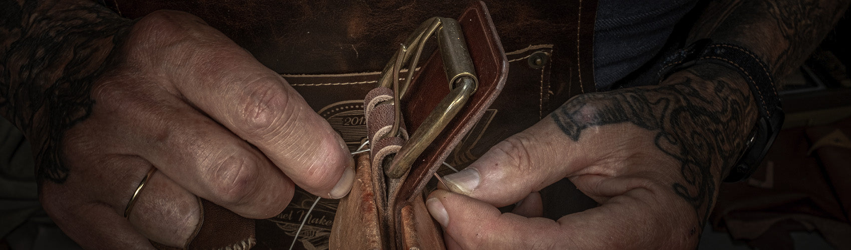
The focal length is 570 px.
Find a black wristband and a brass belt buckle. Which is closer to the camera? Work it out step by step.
Black wristband: at (756, 87), depth: about 28.7 cm
Brass belt buckle: at (448, 104), depth: about 17.8 cm
Compare the depths: 17.8 < 28.7
Answer: brass belt buckle
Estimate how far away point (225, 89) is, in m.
0.193
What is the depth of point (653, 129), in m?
0.236
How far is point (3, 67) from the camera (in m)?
0.259
